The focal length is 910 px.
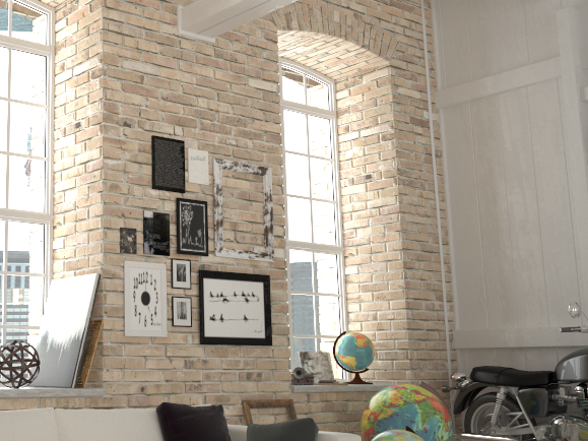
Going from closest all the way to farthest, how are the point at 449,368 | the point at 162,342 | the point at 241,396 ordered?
the point at 162,342 < the point at 241,396 < the point at 449,368

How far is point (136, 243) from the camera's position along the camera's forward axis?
6.22 meters

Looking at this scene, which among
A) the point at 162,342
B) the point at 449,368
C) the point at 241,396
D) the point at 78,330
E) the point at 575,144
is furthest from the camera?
the point at 449,368

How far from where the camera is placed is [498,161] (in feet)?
28.3

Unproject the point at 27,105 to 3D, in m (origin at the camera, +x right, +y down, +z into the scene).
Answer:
(-1.96, -0.86, 6.53)

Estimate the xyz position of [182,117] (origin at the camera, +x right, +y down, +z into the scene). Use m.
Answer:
(-0.82, -0.77, 6.71)

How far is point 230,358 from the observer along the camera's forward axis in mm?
6733

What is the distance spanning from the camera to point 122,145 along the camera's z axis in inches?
247

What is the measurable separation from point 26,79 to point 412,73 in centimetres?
384

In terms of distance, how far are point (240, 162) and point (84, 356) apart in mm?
2034

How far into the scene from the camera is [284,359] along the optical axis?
23.4 feet

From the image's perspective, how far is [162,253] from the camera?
20.9ft

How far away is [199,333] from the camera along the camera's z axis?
21.5 feet

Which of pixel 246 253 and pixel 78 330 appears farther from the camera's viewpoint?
pixel 246 253

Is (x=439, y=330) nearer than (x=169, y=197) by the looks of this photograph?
No

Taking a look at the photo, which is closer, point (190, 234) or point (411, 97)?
point (190, 234)

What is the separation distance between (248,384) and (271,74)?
249cm

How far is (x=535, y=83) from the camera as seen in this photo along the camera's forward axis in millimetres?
8420

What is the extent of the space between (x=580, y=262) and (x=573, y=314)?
91cm

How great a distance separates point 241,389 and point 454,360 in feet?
8.57

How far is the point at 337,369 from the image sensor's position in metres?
8.58

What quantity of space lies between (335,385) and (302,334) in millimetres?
929

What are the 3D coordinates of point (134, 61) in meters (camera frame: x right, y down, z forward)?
(-1.13, -1.15, 6.45)
